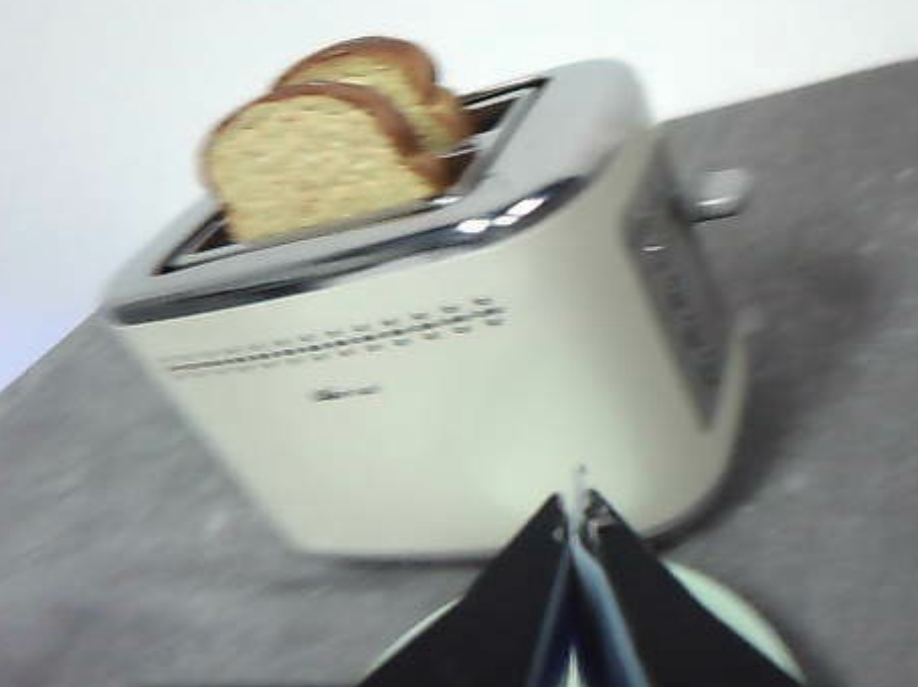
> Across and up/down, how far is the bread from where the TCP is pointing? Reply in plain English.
Correction is 10.4 cm left and 0.8 cm up.
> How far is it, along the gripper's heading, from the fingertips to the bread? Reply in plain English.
24.3 cm forward.
